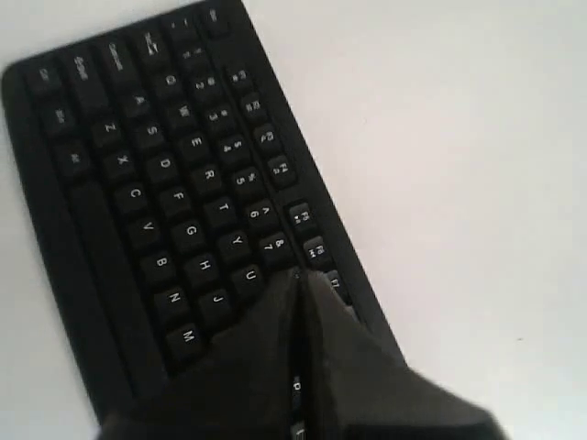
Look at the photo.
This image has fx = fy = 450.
Which direction, left or right, would a camera pan that heads toward the key seen at (200, 269)?
Answer:
left
If the camera swivels sideways, in which direction, right or left, does the key seen at (200, 269) get centred before it is lost?
Answer:
left
Pushing it away from the image centre, which direction does the keyboard seen at (174, 187) go: left or right?
Answer:
left
